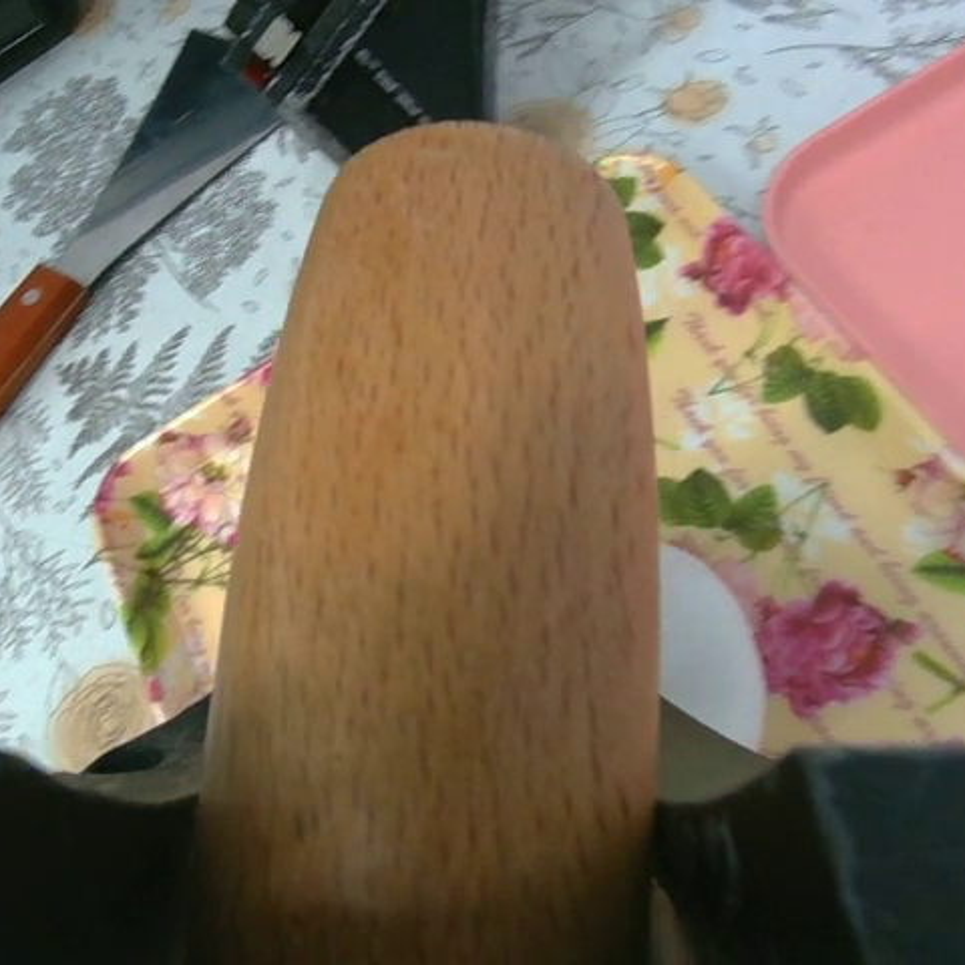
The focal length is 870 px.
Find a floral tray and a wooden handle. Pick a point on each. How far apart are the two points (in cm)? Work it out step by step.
Floral tray: at (879, 618), depth ≈ 21.6 cm
Wooden handle: at (429, 793), depth ≈ 5.6 cm
Difference in the image plane ≈ 11.1 cm
Depth difference = 21.6 - 5.6 = 16.0 cm
Straight-line distance = sqrt(difference in the image plane^2 + depth difference^2) = sqrt(11.1^2 + 16.0^2) = 19.5 cm
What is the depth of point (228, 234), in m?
0.323
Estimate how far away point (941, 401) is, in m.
0.232
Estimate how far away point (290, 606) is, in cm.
6.1
